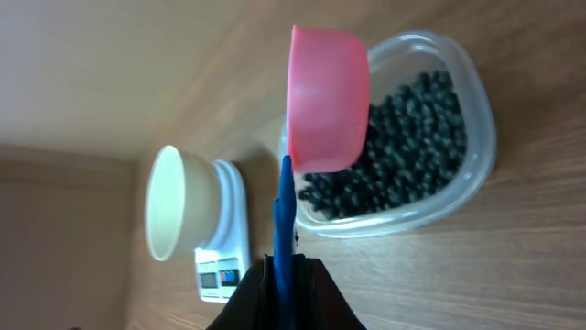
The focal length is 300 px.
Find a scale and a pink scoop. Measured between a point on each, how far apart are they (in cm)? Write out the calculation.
Scale: at (222, 253), depth ≈ 44.4 cm
Pink scoop: at (328, 83), depth ≈ 12.6 cm
Offset in the image plane ≈ 20.4 cm
Depth offset = 44.4 − 12.6 = 31.8 cm
Total distance = √(offset in the image plane² + depth offset²) = √(20.4² + 31.8²) = 37.8 cm
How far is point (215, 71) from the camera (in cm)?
60.3
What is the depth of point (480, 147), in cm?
14.7
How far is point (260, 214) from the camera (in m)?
0.418
